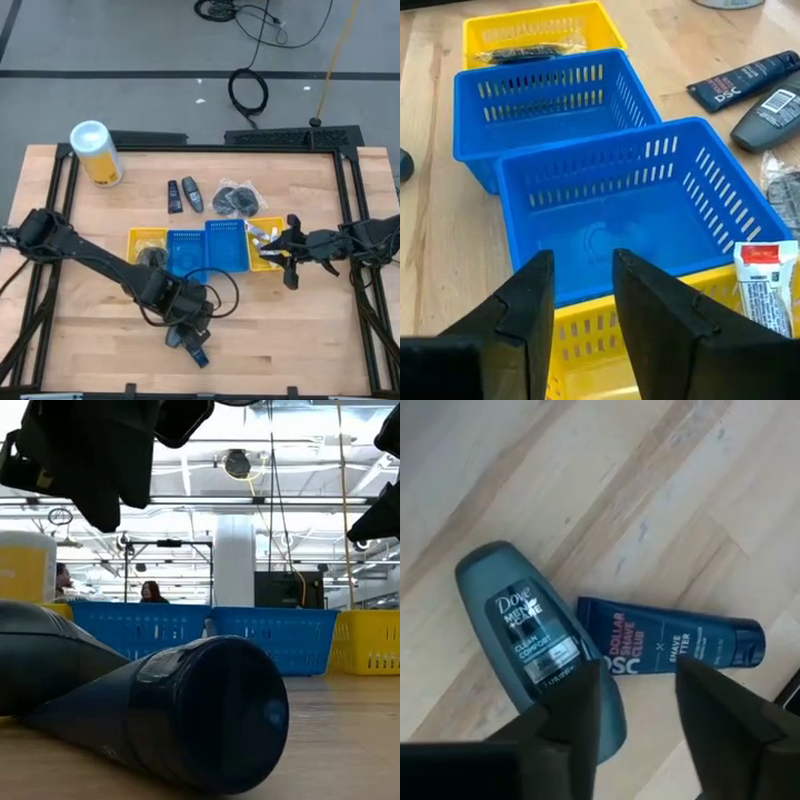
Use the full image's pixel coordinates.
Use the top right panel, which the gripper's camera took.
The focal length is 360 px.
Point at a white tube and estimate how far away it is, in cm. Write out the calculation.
Position in the image: (766, 282)
Endpoints: (739, 289), (791, 289)
Apparent span = 791 − 739 = 52 px
Actual span ≈ 2.7 cm
Depth = focal length × actual span / apparent span = 360 × 2.7 / 52 = 18.7 cm
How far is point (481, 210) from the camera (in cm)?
29.3
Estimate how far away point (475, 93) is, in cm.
32.8
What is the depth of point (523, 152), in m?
0.246
